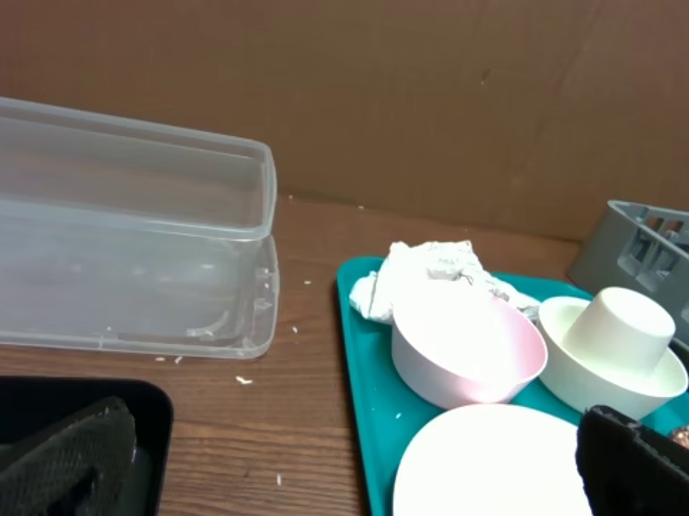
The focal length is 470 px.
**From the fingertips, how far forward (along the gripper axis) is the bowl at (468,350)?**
Approx. 234 millimeters.

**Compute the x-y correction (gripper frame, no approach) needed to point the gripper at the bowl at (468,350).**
Right: 90 millimeters; down: 159 millimeters.

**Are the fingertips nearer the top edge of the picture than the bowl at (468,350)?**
No.

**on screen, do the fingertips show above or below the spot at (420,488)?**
Above.

